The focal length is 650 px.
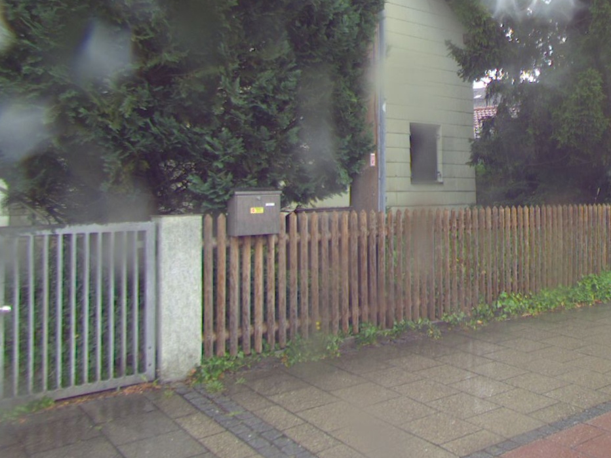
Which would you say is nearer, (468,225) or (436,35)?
(468,225)

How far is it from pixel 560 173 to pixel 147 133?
976 centimetres

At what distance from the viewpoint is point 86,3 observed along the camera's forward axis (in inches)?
172

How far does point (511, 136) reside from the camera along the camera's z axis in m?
11.0

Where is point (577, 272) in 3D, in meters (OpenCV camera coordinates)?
(3.08, 0.49, 7.08)

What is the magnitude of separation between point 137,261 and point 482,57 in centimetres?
757

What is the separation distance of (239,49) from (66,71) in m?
1.54

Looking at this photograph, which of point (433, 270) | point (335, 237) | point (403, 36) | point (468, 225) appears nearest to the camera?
point (335, 237)

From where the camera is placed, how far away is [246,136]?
5147 mm

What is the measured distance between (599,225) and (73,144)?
5.66 metres

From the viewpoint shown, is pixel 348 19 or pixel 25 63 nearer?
pixel 25 63

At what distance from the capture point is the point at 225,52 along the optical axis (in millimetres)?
4579

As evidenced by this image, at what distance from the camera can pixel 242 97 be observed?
4.64 m

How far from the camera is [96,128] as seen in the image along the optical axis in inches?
181

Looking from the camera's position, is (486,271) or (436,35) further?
(436,35)

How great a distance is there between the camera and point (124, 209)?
5.69 meters

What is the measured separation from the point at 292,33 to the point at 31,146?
6.45ft

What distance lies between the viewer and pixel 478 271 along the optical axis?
724cm

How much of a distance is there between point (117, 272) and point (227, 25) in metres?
2.16

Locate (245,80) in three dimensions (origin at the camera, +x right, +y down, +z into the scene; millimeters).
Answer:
(-427, -1045, 4816)

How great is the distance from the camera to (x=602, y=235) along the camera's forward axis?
7.31 meters

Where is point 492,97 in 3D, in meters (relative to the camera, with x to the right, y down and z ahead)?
(3.59, -2.42, 12.04)

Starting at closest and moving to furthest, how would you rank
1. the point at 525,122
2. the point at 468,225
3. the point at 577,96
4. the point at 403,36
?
1. the point at 468,225
2. the point at 577,96
3. the point at 525,122
4. the point at 403,36
